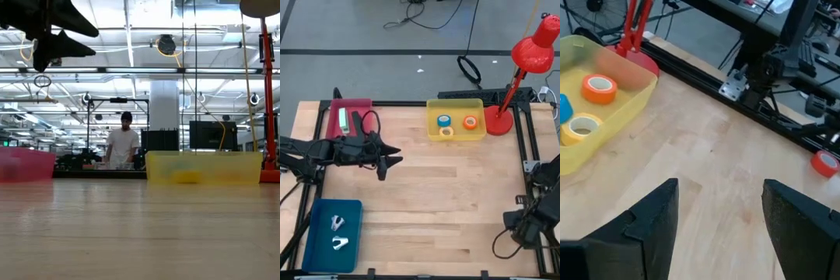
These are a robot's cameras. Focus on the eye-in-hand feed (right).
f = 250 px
(1) How far does the camera sit from the red tape roll @ 825,162?
A. 120.2 cm
B. 56.6 cm
C. 82.5 cm
D. 38.9 cm
Solution: B
(2) How wide does the red tape roll @ 825,162 measure?
A. 6.2 cm
B. 3.2 cm
Solution: A
